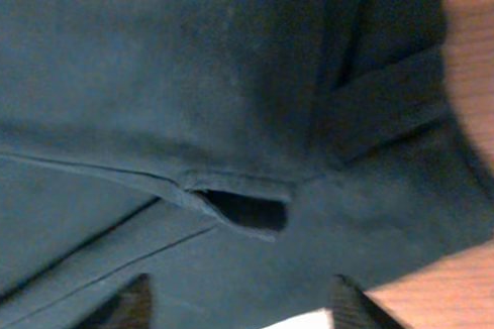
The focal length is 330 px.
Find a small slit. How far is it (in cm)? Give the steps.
Position in the image: (245, 210)
Opposite edges: (238, 224), (243, 196)
Span in pixels = sqrt((243 - 238)^2 + (224 - 196)^2) = 28 px
Physical span: about 1.3 cm
Distance from the camera = focal length * physical span / span in pixels = 330 * 1.3 / 28 = 15.3 cm
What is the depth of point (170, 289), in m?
0.173
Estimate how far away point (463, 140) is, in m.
0.142
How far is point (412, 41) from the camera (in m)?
0.134
